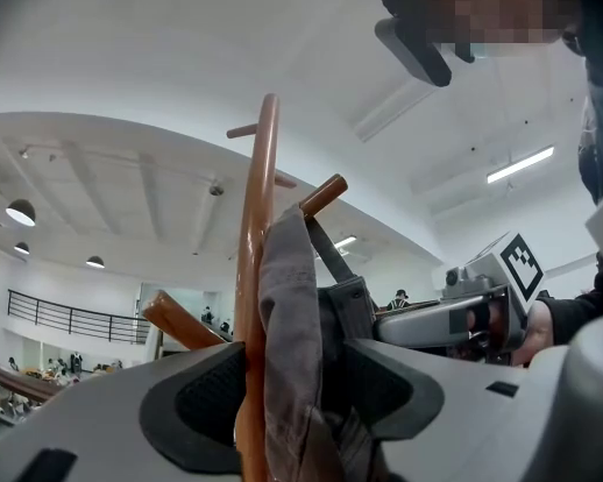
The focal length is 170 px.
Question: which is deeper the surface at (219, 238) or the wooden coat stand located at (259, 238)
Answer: surface at (219, 238)

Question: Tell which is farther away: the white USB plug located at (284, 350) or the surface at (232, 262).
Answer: No white USB plug in view.

